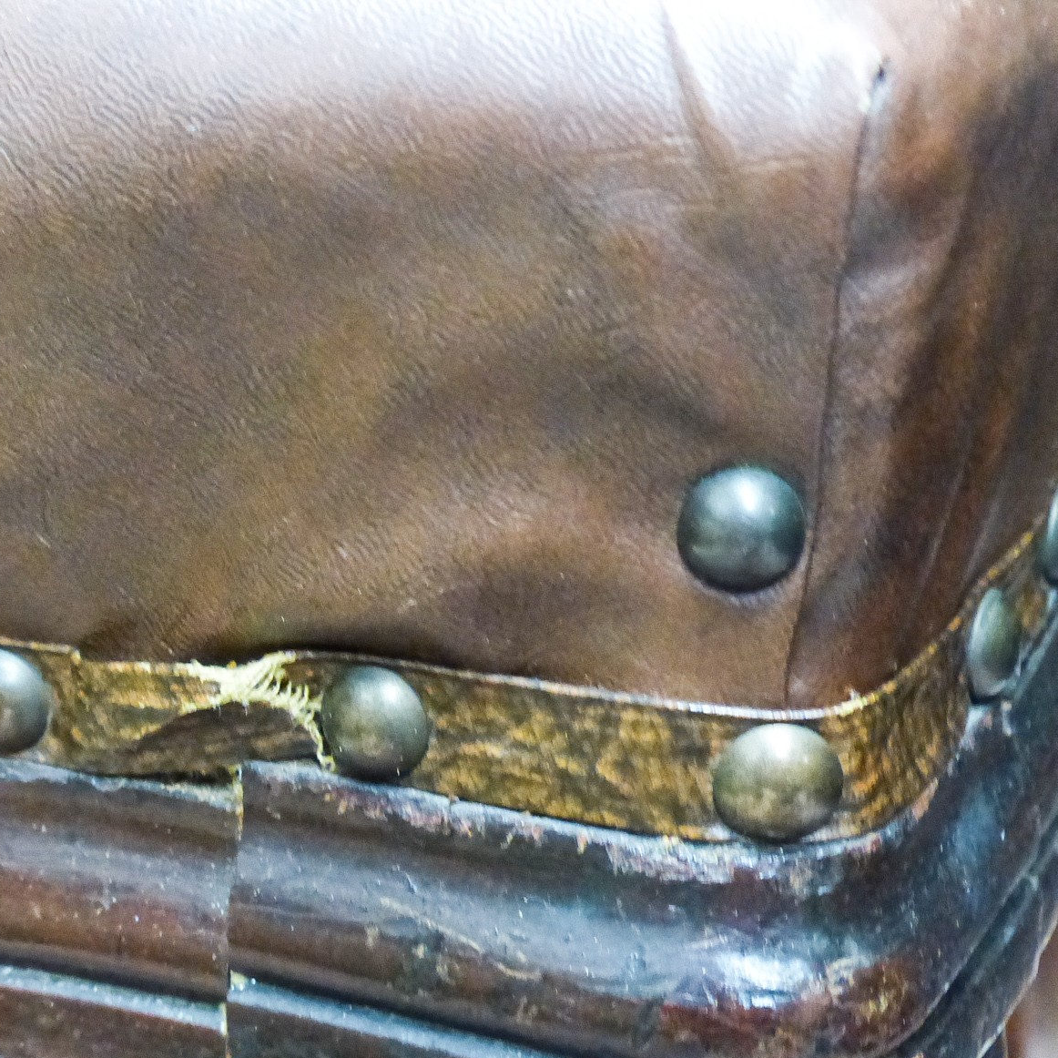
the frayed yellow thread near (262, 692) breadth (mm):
6
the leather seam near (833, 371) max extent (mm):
53
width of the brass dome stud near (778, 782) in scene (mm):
11
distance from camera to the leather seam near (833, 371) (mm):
232
